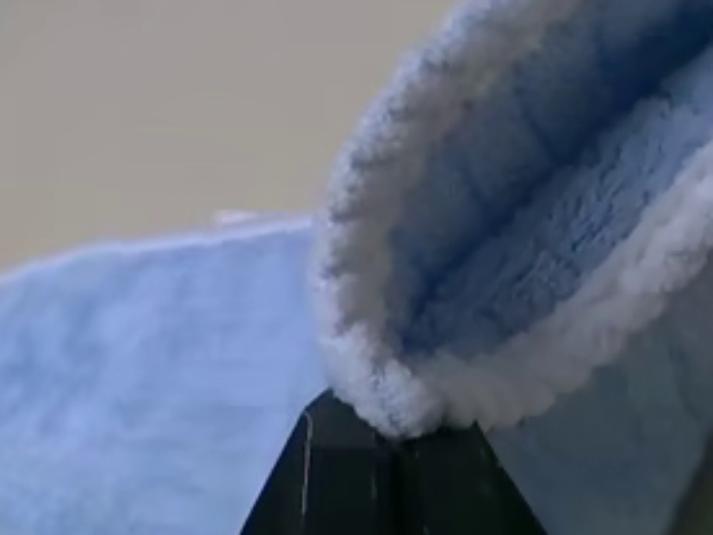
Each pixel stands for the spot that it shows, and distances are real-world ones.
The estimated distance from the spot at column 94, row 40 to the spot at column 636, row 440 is 54cm.
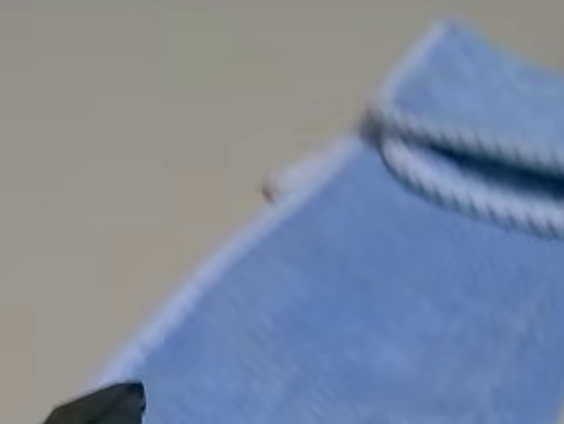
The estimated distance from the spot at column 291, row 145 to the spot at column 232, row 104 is 4cm.
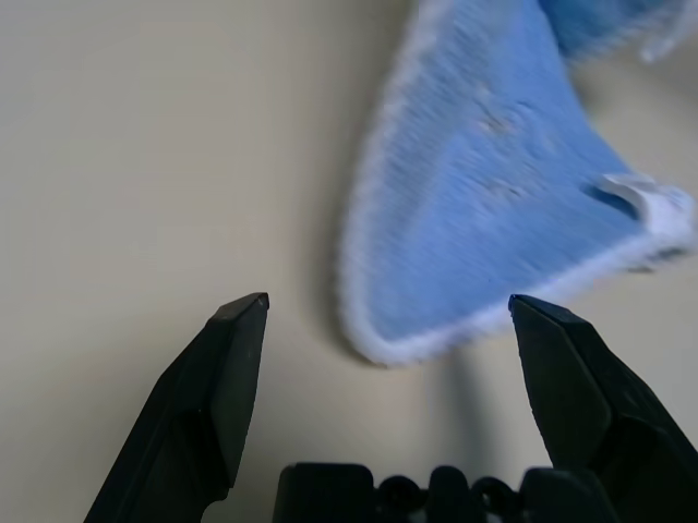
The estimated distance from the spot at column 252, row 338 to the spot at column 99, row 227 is 8cm.
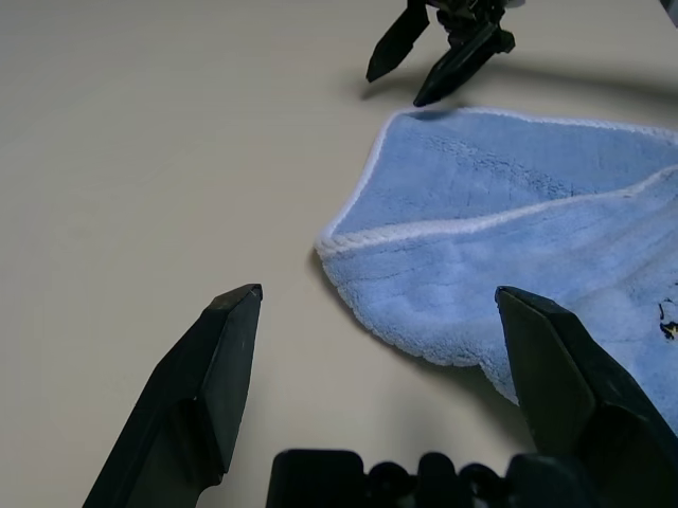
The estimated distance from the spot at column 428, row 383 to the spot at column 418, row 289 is 5cm.
